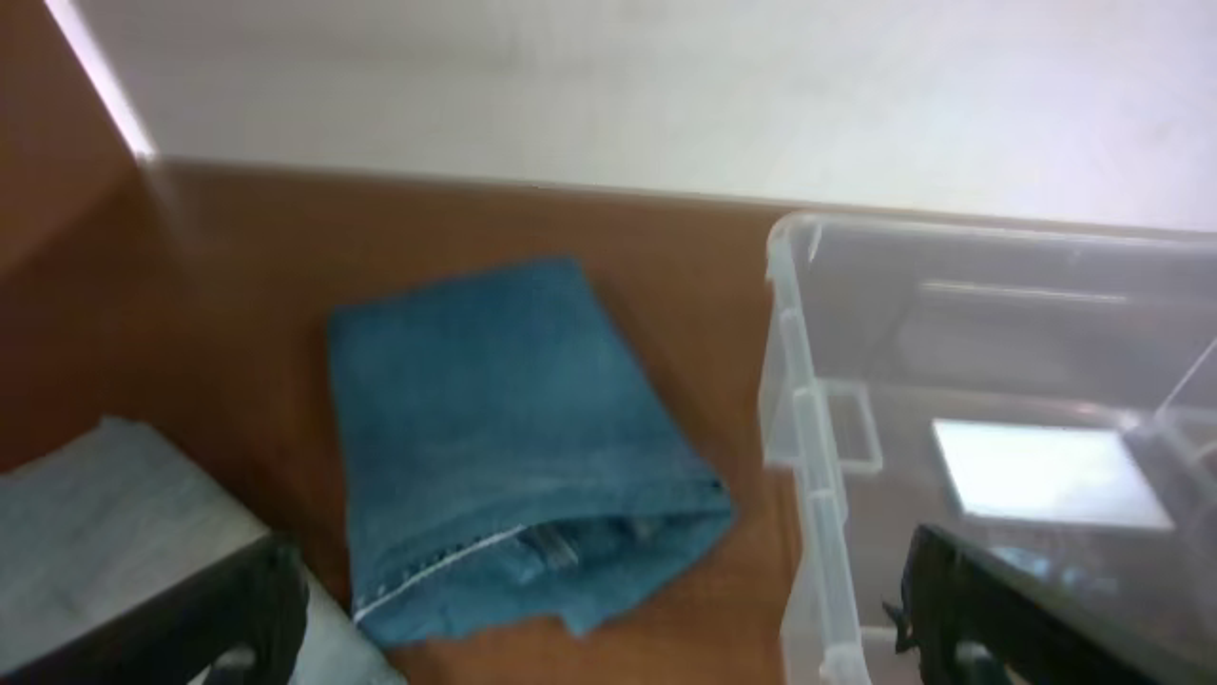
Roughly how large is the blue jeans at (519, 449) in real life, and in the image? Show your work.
Physical size ≈ 18.4 cm
Endpoints: (347, 466), (680, 435)
Size in the image = √((680 − 347)² + (466 − 435)²) = 334 px
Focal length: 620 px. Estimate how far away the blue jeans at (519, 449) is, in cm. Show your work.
Depth = focal length × physical size ÷ size in the image = 620 × 18.4 ÷ 334 = 34.2 cm
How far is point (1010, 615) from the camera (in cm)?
7.1
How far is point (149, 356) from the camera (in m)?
0.460
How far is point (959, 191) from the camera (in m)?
0.592
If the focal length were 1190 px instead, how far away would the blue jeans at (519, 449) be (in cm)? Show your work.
Depth = focal length × physical size ÷ size in the image = 1190 × 18.4 ÷ 334 = 65.6 cm
